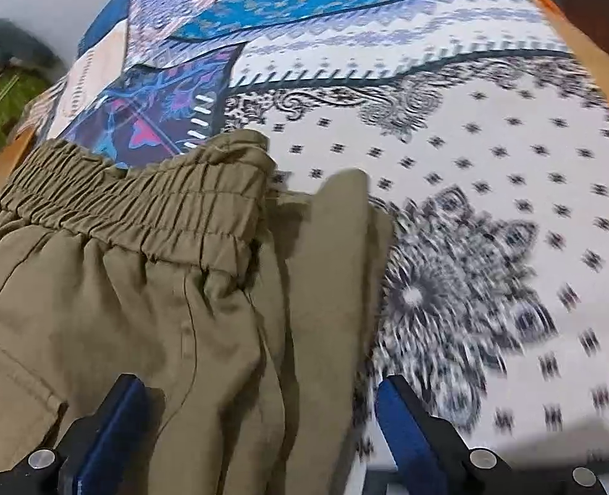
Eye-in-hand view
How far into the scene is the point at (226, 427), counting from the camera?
Roughly 102 mm
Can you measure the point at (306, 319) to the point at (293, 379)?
Roughly 21 mm
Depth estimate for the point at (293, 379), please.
Roughly 117 mm
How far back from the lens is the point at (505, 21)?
Roughly 195 mm
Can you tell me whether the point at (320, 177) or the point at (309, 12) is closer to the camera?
The point at (320, 177)
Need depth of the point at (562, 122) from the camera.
Roughly 151 mm
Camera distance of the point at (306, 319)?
Roughly 130 mm
